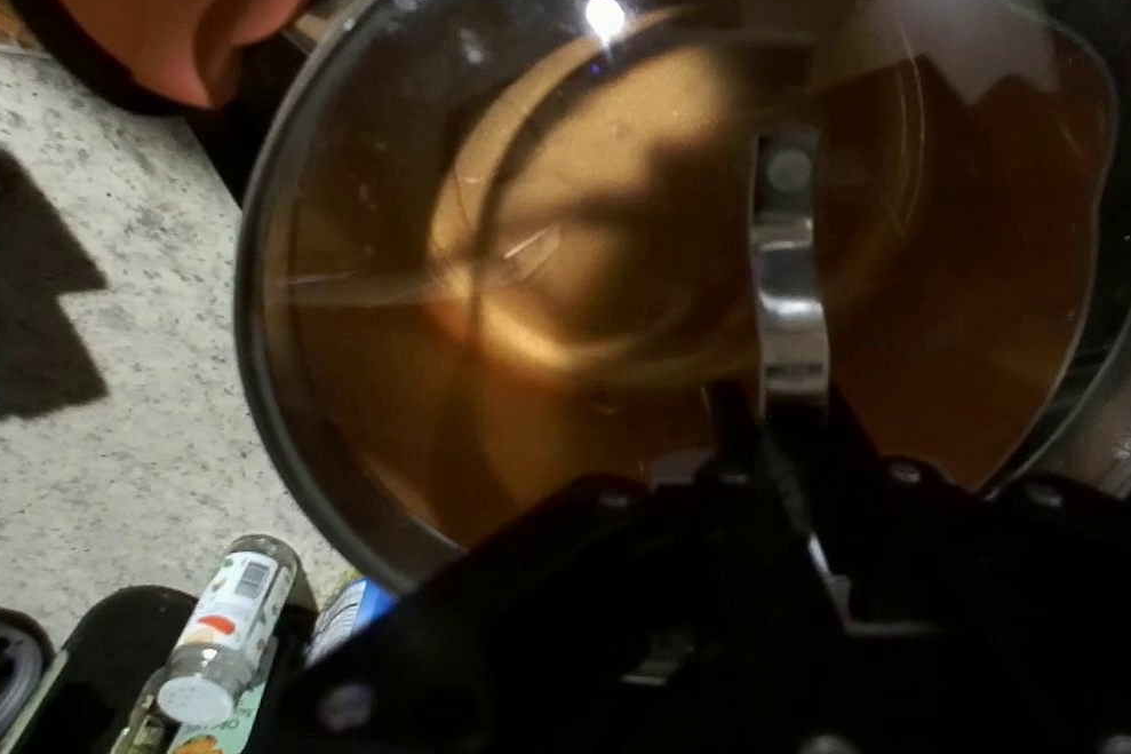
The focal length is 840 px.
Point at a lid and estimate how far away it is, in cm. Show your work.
Position in the image: (193, 700)
Opposite edges: (157, 700), (235, 700)
Size in pixels = 235 − 157 = 78 px
Actual size ≈ 4.1 cm
Depth = focal length × actual size ÷ size in pixels = 840 × 4.1 ÷ 78 = 44.2 cm
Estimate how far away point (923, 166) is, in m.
0.212
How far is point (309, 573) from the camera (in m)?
0.531
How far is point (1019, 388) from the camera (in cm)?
21.6
